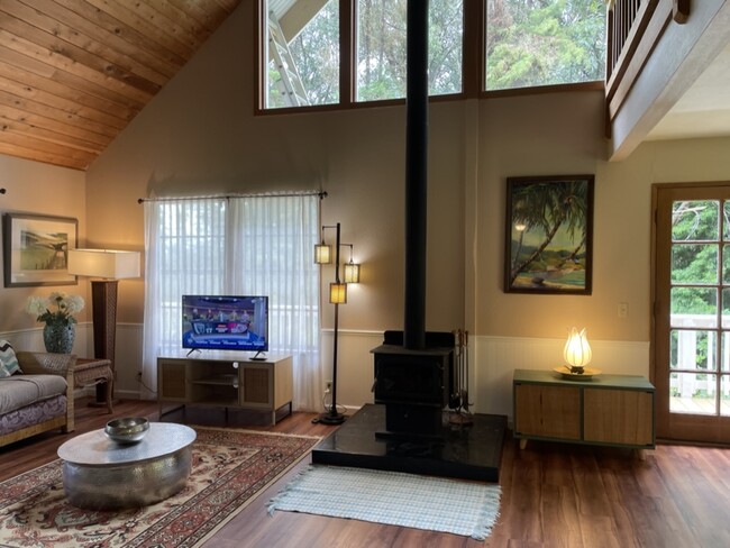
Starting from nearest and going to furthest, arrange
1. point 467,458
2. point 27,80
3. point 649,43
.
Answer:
point 649,43 < point 467,458 < point 27,80

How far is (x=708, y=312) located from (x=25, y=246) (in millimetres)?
5983

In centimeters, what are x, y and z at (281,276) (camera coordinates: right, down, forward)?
(-79, 3, 508)

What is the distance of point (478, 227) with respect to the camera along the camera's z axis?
4.64 m

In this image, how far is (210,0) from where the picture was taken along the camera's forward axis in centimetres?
493

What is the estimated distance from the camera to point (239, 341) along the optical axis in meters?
4.86

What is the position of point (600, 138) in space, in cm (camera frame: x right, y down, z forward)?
(191, -110, 437)

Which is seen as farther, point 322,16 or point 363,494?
point 322,16

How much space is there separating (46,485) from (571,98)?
15.5ft

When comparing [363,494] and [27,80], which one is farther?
[27,80]

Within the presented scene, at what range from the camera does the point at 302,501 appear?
10.3ft

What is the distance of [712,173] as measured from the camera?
13.8 feet

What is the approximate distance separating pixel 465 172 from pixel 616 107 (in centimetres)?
125

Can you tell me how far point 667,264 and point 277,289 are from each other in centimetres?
335

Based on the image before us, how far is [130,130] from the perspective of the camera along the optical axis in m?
5.56

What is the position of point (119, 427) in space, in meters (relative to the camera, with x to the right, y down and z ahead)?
(-1.44, 0.90, 3.15)

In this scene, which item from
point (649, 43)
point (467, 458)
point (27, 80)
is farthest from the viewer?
point (27, 80)

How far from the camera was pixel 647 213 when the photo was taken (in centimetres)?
431

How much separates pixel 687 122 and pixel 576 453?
2.52 metres

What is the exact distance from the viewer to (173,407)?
5.24 meters

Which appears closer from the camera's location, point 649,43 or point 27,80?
point 649,43

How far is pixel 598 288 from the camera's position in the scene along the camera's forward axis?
440cm

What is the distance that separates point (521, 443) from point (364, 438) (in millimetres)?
1195
